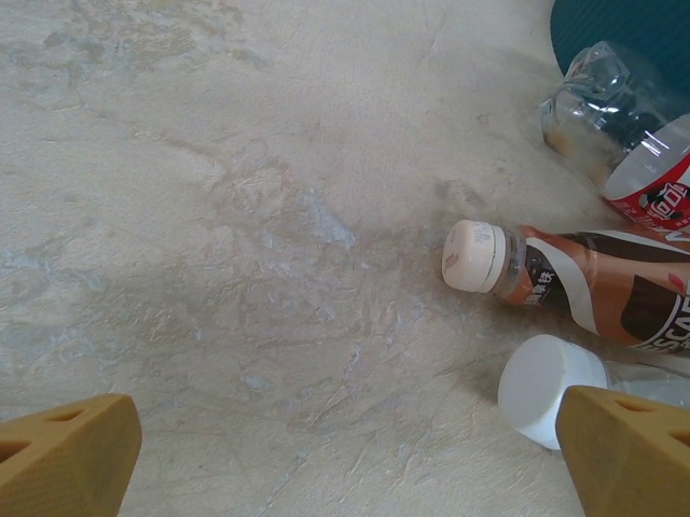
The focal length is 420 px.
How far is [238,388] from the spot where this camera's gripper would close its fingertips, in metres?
0.083

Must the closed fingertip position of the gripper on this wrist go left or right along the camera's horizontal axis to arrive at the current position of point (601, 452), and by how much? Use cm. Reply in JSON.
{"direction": "right", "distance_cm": 4.8}

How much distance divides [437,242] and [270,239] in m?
0.083

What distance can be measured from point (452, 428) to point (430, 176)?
0.411ft

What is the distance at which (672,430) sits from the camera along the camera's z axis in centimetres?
6.8

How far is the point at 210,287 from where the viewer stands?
0.175 meters

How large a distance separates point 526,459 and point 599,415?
12.9 cm

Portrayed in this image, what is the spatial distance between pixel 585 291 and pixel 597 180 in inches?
3.63

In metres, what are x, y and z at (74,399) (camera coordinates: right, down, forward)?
(-0.095, 0.051, 0.148)

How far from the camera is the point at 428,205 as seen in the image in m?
0.218

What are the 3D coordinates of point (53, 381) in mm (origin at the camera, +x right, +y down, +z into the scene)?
(-103, 45, 148)

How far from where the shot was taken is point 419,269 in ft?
0.668

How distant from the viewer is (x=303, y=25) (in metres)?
0.238

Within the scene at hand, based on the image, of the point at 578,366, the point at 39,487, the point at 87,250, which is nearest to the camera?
the point at 39,487

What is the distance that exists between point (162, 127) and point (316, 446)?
155 mm

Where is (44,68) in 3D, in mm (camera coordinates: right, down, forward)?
(-133, -84, 187)

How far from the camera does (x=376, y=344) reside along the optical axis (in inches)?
7.29

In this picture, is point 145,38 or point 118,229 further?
point 145,38

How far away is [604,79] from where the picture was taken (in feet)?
0.708

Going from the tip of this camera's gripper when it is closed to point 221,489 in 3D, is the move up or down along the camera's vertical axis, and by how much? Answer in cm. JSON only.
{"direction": "down", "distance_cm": 5.1}

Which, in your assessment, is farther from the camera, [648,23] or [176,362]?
[648,23]

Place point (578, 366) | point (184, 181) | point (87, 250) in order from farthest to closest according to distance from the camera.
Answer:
point (184, 181), point (87, 250), point (578, 366)

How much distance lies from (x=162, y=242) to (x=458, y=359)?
14.1 centimetres

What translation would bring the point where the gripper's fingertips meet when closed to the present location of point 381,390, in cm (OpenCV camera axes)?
(1.6, 2.3, 8.5)

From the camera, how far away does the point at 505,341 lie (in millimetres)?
203

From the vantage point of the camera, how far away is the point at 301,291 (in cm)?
18.4

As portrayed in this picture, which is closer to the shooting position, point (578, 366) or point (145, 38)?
point (578, 366)
